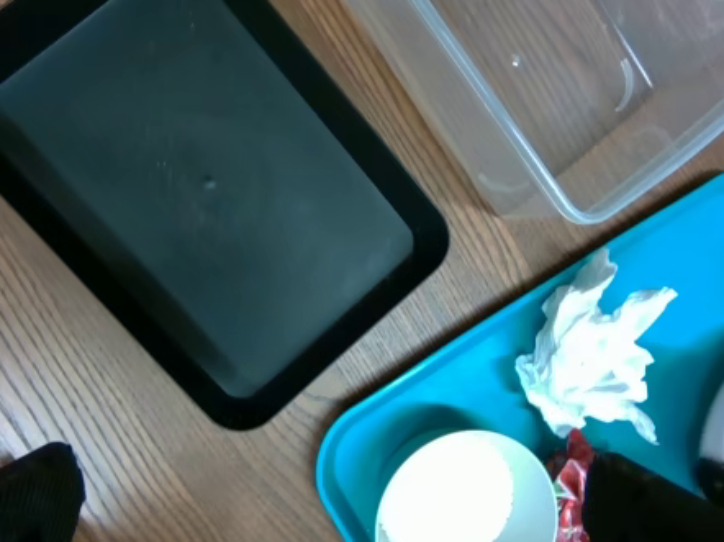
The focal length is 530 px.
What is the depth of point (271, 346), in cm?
35.4
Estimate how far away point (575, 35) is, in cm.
38.5
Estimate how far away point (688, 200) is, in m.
0.389
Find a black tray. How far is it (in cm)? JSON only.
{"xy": [141, 105], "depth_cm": 33.7}
